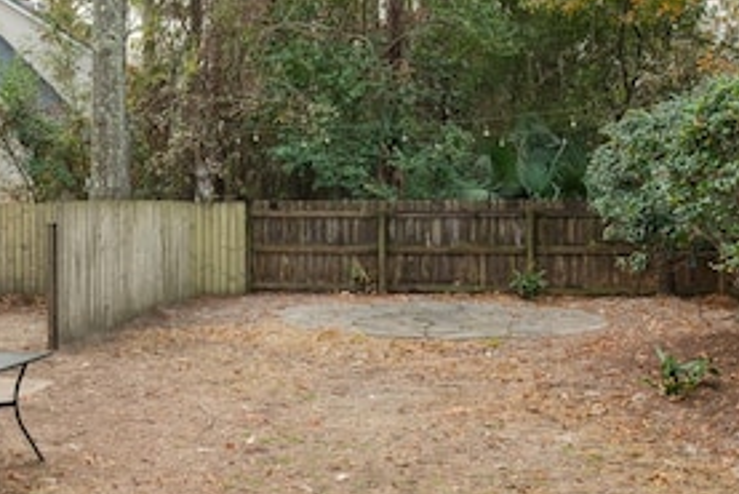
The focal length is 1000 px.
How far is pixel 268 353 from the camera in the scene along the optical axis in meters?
9.42

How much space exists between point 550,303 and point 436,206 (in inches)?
84.2

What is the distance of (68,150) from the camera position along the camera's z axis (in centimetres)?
1473

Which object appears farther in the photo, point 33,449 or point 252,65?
point 252,65

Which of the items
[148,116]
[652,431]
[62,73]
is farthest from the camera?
[62,73]

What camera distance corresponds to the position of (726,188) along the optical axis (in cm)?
704

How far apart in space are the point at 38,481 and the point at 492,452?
261 centimetres

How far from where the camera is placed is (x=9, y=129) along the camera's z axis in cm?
1446

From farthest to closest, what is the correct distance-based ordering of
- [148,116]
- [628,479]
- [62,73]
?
[62,73]
[148,116]
[628,479]

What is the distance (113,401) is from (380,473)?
2.55 meters

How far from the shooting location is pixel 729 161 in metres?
7.19

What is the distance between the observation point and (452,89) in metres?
15.8

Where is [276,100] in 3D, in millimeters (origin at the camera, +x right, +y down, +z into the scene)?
(-1380, -2155, 14511)

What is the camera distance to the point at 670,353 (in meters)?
8.52

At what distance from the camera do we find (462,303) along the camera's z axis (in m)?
13.7

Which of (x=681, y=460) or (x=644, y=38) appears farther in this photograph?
(x=644, y=38)

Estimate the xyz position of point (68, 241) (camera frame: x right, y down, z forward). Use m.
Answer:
(-2.91, -0.05, 9.31)

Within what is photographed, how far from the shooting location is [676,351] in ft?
29.0

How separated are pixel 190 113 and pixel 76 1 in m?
5.08

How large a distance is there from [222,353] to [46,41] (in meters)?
10.9

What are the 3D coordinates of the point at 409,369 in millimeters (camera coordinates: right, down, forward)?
(311, 1041, 8737)

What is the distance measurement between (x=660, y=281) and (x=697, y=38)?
15.9ft

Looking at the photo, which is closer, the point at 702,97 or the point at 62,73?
the point at 702,97
